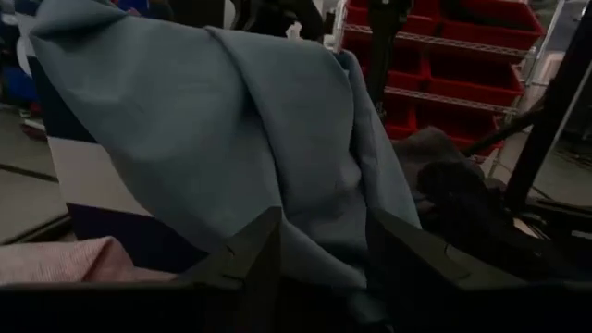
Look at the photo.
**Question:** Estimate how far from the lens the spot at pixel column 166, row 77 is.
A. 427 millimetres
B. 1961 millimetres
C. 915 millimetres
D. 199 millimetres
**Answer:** D

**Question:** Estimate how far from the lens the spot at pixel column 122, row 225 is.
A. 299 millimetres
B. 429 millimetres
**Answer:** A

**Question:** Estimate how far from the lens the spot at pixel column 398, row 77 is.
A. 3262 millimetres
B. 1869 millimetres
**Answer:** B

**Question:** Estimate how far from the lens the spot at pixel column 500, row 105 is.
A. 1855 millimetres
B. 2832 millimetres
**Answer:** A

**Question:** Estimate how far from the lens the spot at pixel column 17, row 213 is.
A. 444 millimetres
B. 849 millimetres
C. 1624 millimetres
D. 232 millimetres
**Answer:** C

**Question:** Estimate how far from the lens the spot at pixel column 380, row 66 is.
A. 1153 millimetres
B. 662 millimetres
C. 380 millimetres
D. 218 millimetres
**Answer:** B

